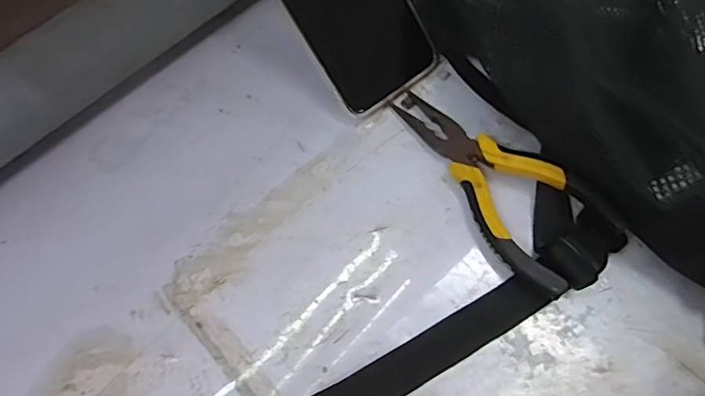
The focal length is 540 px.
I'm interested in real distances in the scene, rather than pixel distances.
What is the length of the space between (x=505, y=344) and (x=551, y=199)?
0.093m

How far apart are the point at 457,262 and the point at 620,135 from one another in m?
0.113

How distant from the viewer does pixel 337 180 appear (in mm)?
347

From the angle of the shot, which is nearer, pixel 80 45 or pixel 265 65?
pixel 80 45

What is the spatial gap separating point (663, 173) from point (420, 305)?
14.6cm

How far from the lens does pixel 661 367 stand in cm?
29.4

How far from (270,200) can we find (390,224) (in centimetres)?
7.8

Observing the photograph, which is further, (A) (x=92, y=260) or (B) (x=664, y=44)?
(A) (x=92, y=260)

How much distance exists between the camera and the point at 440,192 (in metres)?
0.340

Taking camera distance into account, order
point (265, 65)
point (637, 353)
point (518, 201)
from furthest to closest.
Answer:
1. point (265, 65)
2. point (518, 201)
3. point (637, 353)

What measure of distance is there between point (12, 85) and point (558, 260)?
0.320 meters

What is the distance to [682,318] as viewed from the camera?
302 mm

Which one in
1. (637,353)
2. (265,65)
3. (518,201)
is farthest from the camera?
(265,65)

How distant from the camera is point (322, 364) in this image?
304 millimetres

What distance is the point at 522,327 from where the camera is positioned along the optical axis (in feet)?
1.001

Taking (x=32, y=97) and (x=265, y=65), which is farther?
(x=265, y=65)

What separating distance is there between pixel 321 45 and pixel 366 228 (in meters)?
0.120

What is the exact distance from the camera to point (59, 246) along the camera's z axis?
341 millimetres

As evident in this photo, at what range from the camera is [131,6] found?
0.330 meters

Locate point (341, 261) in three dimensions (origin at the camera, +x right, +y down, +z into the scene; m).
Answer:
(-0.007, 0.038, 0.327)

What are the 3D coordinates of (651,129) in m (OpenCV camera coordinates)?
(0.158, -0.036, 0.284)

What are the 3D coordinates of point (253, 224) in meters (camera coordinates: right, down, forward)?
(-0.062, 0.017, 0.339)

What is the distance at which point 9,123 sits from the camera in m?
0.319
